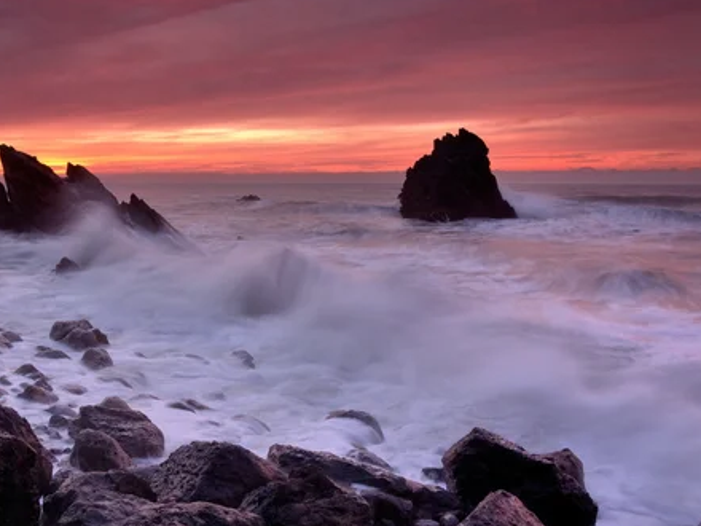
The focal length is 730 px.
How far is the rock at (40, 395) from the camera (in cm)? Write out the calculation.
Opposite edges: (23, 388), (56, 401)
Physical size ≈ 30.6 cm
Size in pixels = √((56 − 23)² + (401 − 388)²) = 35 px
Distance = focal length × physical size ÷ size in pixels = 730 × 30.6 ÷ 35 = 638.2 cm
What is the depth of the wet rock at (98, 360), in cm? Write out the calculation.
Opposite edges: (80, 360), (112, 360)
Physical size ≈ 34.2 cm
Size in pixels = 112 − 80 = 32 px
Distance = focal length × physical size ÷ size in pixels = 730 × 34.2 ÷ 32 = 780.2 cm
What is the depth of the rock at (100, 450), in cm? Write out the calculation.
Opposite edges: (69, 459), (131, 459)
Physical size ≈ 38.4 cm
Size in pixels = 131 − 69 = 62 px
Distance = focal length × physical size ÷ size in pixels = 730 × 38.4 ÷ 62 = 452.1 cm
